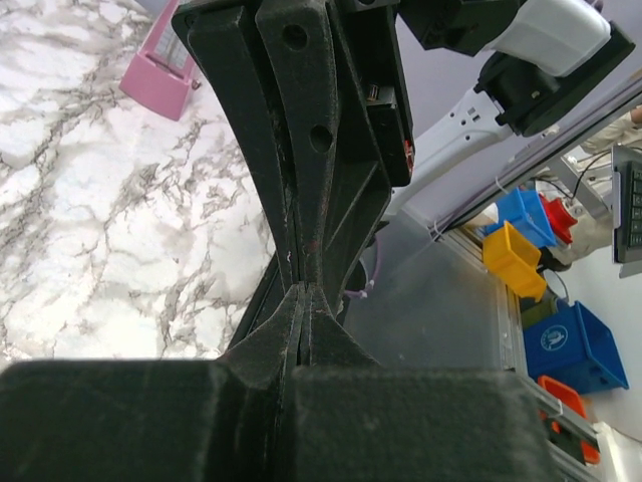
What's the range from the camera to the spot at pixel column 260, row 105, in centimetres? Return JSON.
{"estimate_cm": 13.7}
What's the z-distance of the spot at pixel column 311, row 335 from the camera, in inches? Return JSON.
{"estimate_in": 3.8}
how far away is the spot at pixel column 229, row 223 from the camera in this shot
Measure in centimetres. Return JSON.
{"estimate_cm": 57.4}
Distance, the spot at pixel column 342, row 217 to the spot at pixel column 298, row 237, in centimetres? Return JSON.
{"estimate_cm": 2.3}
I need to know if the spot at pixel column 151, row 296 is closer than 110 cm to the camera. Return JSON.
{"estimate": true}
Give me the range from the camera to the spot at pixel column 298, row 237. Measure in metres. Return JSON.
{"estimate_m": 0.150}
